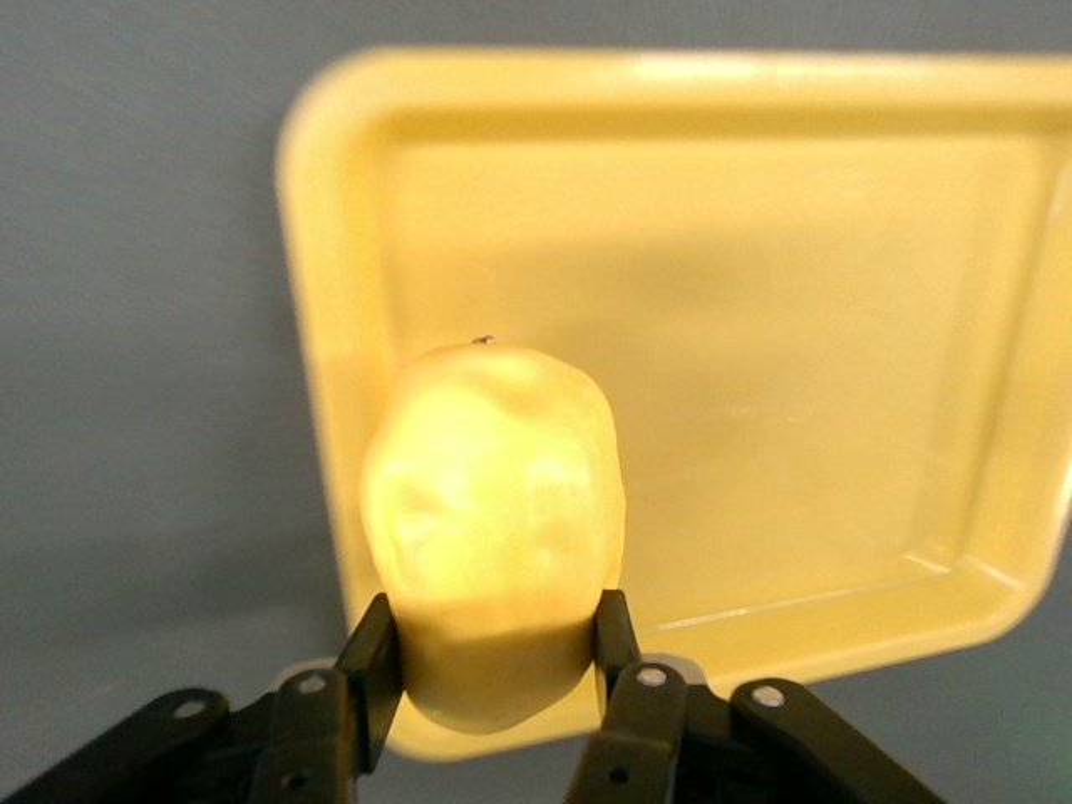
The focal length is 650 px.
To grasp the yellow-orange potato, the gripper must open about 6 centimetres.
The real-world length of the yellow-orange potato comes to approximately 8 centimetres.
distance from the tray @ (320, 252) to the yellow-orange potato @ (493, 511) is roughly 11 centimetres
